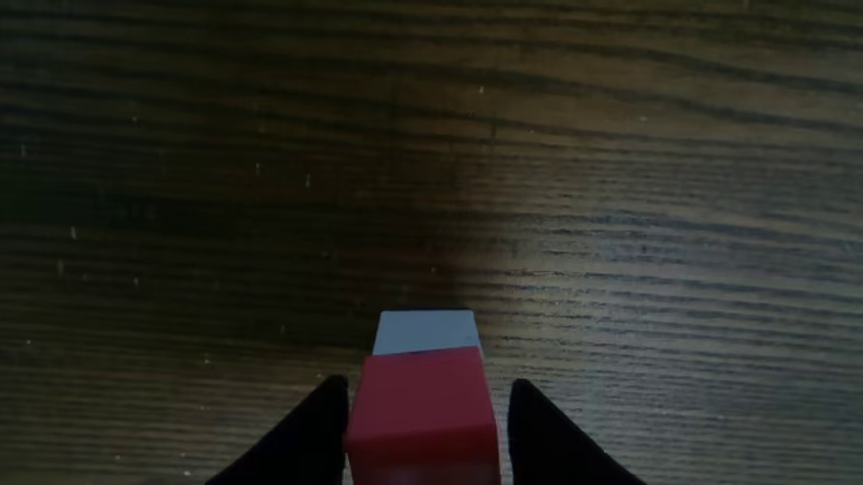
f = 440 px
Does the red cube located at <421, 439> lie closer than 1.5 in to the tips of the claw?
Yep

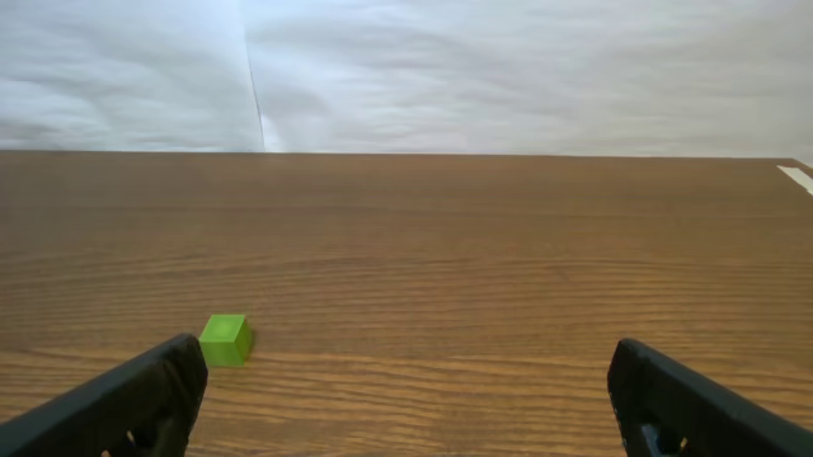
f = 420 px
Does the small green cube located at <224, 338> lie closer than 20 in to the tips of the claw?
Yep

